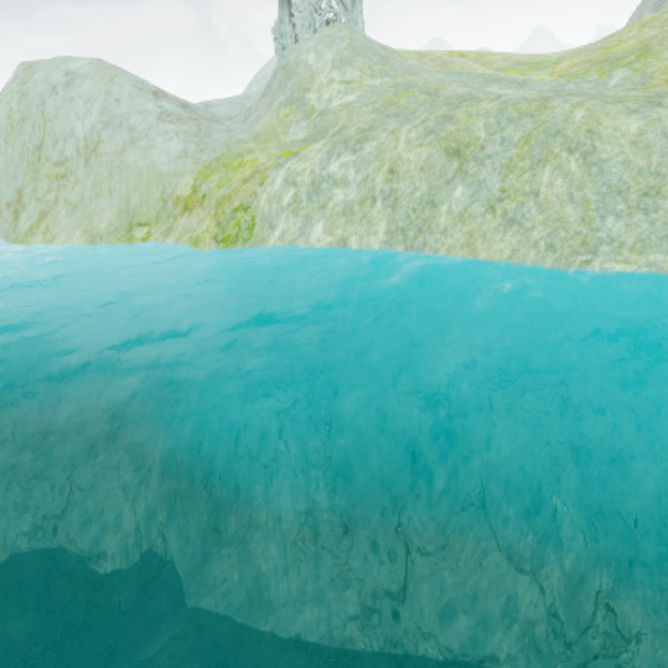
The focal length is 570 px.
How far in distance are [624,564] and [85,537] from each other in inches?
561

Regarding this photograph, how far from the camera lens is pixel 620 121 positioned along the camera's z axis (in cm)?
1528

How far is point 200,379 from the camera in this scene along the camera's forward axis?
17.1m

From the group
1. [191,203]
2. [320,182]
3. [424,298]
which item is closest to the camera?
[424,298]

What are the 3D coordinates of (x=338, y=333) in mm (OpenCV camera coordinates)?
(120, -122, 16506)

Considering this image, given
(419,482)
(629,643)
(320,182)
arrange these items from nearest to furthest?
(629,643) < (419,482) < (320,182)

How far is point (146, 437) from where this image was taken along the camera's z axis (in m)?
17.7

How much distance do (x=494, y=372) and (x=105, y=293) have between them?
15398 mm

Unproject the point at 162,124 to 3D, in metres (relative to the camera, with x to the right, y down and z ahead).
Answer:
(-7.99, -9.80, 25.63)

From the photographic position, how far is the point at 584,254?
45.2 ft

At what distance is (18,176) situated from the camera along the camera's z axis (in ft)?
91.8

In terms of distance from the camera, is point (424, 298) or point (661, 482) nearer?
point (661, 482)

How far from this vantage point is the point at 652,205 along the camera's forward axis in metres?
13.8

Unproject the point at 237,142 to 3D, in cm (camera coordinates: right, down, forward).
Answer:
(-420, -840, 2411)

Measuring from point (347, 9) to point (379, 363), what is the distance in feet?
148

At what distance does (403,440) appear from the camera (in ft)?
44.6

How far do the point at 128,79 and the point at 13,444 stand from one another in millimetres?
18053

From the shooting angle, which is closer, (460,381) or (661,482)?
(661,482)

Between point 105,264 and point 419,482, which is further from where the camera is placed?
point 105,264

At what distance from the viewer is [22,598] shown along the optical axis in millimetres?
17463

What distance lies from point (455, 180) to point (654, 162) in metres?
5.25

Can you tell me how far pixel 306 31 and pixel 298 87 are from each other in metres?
28.1

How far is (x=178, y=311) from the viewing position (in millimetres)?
20040
